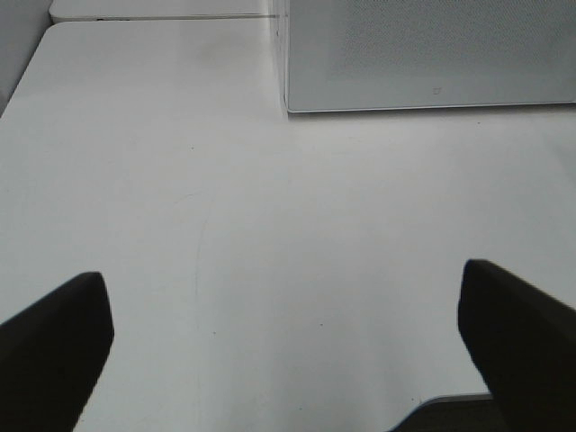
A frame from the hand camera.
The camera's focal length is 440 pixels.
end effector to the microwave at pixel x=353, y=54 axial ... 40.8 cm
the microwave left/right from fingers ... right by 7.9 cm
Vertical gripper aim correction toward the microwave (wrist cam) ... up
